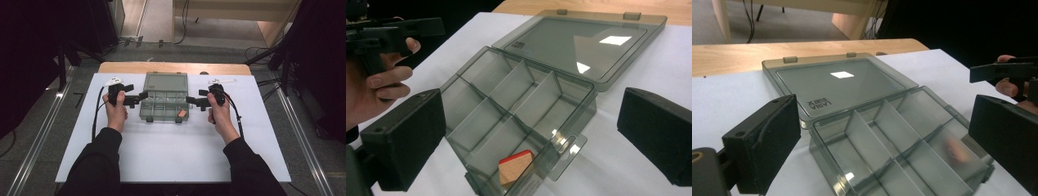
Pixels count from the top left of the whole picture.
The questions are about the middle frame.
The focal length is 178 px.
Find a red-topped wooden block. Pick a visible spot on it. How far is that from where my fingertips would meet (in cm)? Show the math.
Where the fingertips would meet: at (532, 108), depth ≈ 11.2 cm
Red-topped wooden block: at (516, 168), depth ≈ 16.6 cm
Ahead = object depth - fingertip depth = 16.6 - 11.2 = 5.4 cm
Right of the fingertips ≈ -1.1 cm
Down from the fingertips ≈ 5.9 cm
Straight-line distance = √(ahead² + right² + down²) = √(5.4² + (-1.1)² + 5.9²) = 8.1 cm
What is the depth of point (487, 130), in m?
0.225
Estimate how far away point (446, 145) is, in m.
0.246
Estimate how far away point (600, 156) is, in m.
0.157
